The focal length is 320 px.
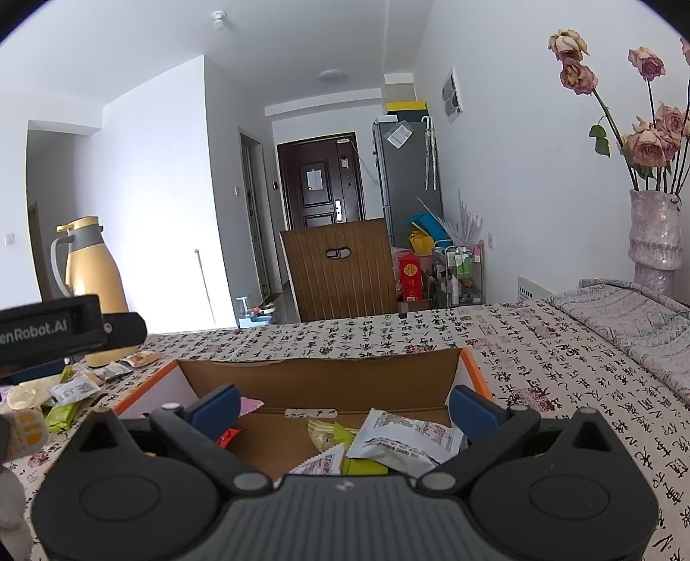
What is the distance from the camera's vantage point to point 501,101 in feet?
3.764

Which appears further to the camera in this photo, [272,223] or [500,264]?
[272,223]

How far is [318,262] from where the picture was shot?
1.131 metres

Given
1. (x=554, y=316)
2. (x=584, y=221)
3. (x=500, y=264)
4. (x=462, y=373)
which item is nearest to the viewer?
(x=462, y=373)

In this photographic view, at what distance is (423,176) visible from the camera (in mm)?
2728

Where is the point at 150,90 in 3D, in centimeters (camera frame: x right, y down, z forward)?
(-189.0, -213.8, 210.3)

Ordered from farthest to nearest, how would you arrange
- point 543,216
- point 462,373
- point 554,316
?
point 543,216 > point 554,316 > point 462,373

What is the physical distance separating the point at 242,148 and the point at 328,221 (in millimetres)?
1774

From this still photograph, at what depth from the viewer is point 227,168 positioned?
2.730m

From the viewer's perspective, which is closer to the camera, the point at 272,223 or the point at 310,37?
the point at 310,37

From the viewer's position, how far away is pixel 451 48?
151.6 cm

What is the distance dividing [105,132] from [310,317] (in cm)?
321.8

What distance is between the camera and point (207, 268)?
2628 millimetres

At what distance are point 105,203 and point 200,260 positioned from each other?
135.1cm

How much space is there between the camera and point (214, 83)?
7.541 feet

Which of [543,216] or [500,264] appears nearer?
[543,216]

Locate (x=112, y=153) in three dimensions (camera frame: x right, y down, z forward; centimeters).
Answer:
(-235.4, -159.2, 229.6)

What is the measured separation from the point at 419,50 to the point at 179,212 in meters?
2.730

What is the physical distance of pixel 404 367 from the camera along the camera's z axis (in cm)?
30.3

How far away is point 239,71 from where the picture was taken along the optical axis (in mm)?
2553

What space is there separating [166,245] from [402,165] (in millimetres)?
2293

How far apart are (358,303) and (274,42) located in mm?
2710

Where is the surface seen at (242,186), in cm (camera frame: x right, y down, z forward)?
(-110.4, -133.1, 310.6)
